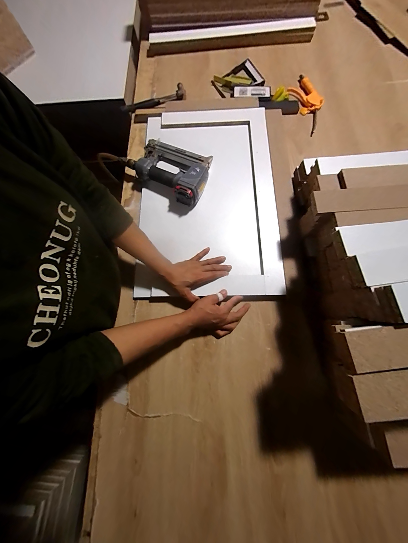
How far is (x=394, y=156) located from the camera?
16.99 inches

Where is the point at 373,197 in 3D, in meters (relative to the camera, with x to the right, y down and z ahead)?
(0.340, -0.148, 0.383)

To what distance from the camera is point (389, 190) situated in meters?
0.386

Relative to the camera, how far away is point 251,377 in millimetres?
442

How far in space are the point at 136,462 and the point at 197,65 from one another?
1223 millimetres

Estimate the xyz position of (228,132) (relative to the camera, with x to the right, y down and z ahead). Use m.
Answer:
(0.081, -0.451, 0.619)

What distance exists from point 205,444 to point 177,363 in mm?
173

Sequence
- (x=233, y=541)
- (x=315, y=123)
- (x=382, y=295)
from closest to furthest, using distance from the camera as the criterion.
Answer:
1. (x=382, y=295)
2. (x=233, y=541)
3. (x=315, y=123)

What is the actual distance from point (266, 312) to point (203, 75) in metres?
0.861

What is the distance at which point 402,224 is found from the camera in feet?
1.067

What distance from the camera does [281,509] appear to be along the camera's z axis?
38.3 centimetres

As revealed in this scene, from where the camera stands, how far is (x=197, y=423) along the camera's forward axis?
1.384 feet

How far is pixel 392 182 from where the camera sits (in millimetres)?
391

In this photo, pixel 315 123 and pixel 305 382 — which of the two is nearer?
pixel 305 382

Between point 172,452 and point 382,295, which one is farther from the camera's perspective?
point 172,452

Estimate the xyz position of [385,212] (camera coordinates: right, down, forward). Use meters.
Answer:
(0.358, -0.116, 0.377)

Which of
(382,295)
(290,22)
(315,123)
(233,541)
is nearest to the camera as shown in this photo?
(382,295)

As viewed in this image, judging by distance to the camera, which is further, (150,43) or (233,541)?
(150,43)

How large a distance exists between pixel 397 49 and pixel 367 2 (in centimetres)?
25.3

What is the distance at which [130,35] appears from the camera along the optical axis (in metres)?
0.838

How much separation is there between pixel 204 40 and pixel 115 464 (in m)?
1.346

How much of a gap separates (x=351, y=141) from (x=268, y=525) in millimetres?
993

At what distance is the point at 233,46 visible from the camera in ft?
2.370
